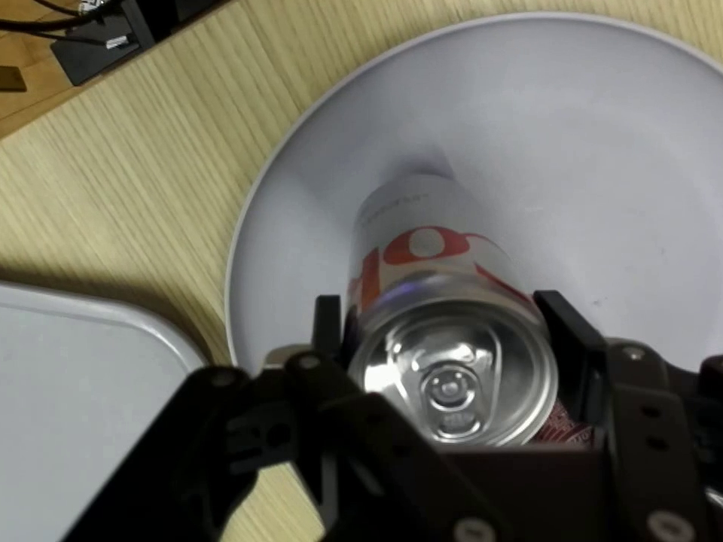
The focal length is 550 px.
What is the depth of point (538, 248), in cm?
25.3
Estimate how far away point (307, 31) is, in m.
0.234
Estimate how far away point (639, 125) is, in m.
0.232
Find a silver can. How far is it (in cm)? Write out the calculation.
Pixel: (447, 337)
Endpoints: (348, 307), (537, 311)
Size in pixels = sqrt((537 - 348)^2 + (311 - 307)^2) = 189 px
Real size: about 5.0 cm
Depth = focal length * real size / size in pixels = 550 * 5.0 / 189 = 14.6 cm
